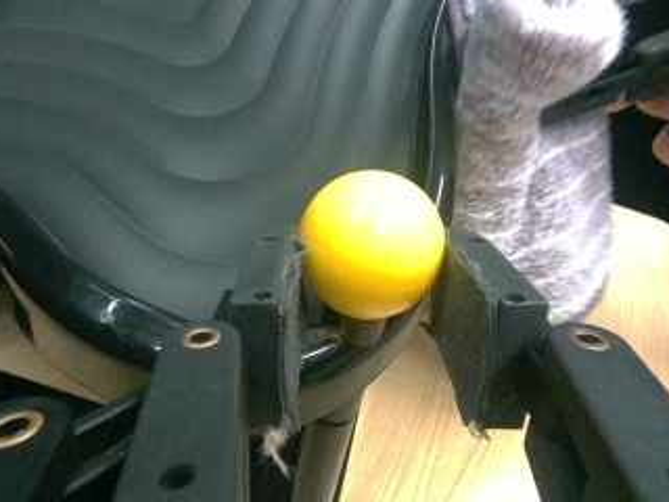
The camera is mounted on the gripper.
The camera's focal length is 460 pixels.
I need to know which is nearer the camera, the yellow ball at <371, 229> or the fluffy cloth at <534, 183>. the yellow ball
